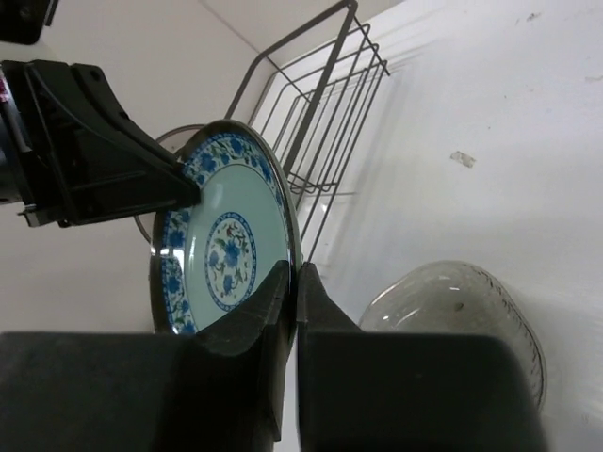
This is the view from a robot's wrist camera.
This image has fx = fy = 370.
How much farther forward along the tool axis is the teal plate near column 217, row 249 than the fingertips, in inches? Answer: 1.7 inches
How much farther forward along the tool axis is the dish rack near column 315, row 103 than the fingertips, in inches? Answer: 10.9 inches
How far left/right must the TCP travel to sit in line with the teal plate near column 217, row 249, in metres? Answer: left: 0.048 metres
